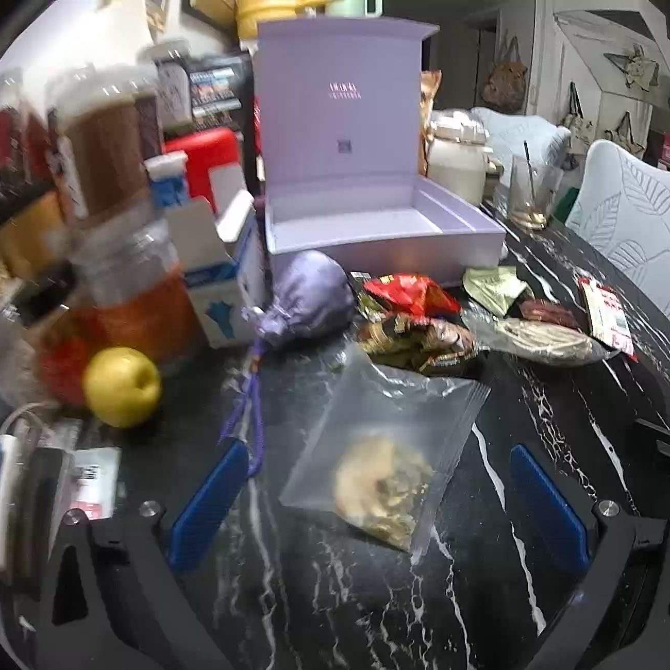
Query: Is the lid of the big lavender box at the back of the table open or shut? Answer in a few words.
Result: The lid is open.
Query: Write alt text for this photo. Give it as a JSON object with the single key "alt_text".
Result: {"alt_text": "A gripper's view of a black marbled table with a clear bag, assorted packets, jars, a piece of yellow fruit and a lavender box."}
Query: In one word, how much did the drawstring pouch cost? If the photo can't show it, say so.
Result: Unknown
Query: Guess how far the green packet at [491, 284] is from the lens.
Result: I'd say 11.0 inches.
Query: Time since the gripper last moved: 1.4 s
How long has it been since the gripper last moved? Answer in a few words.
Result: 1.4 seconds
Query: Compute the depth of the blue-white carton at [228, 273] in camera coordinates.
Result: The camera is 7.4 inches from the blue-white carton at [228, 273].
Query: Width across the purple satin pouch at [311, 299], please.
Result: Roughly 2.5 inches.
